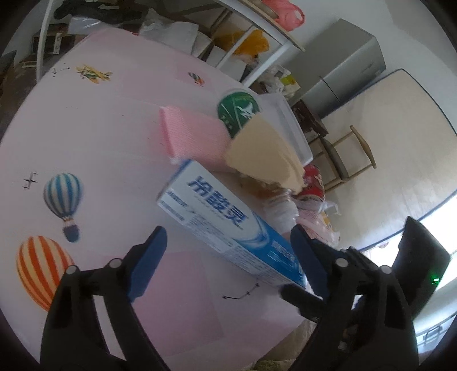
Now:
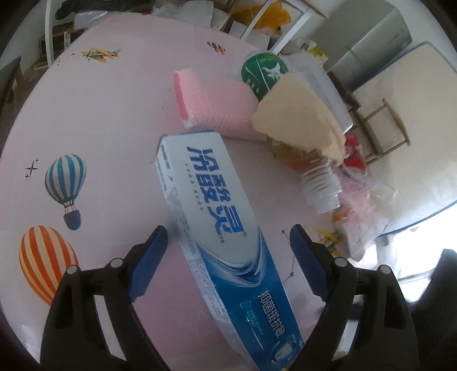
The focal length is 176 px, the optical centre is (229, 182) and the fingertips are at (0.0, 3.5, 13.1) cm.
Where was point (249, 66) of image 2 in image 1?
[225, 103]
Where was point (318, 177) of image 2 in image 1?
[278, 204]
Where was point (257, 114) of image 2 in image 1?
[229, 152]
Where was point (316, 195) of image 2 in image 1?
[276, 219]
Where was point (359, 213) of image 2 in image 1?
[317, 233]
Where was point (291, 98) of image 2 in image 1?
[258, 137]
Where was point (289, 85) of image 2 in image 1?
[257, 125]
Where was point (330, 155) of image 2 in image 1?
[288, 186]
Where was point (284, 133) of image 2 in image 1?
[250, 168]
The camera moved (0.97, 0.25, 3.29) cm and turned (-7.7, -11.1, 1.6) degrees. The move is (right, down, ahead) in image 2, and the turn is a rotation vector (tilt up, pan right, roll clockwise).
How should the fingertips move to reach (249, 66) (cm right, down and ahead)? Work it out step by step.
In image 1: (225, 103)
Lens distortion: too large to triangulate
Estimated depth ≈ 19.9 cm
Right of the camera ≈ 2.6 cm
Down from the camera ≈ -15.7 cm
Offset = (right, down, depth) − fingertips = (2.6, -15.7, 19.9) − (0.0, 3.5, 13.1) = (2.6, -19.2, 6.8) cm
If I closed now, would that point be between the fingertips? no
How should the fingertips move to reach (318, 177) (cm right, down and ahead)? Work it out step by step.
In image 1: (278, 204)
Lens distortion: small
Corrected for the turn = (278, 204) rotated by (7.7, 11.1, -1.6) degrees = (317, 179)
Shift in y = 179 − 177 = 2 px, too small to triangulate
Estimated depth ≈ 15.0 cm
Right of the camera ≈ 8.3 cm
Down from the camera ≈ -0.5 cm
Offset = (right, down, depth) − fingertips = (8.3, -0.5, 15.0) − (0.0, 3.5, 13.1) = (8.3, -4.0, 1.9) cm
If I closed now, would that point be between the fingertips? no
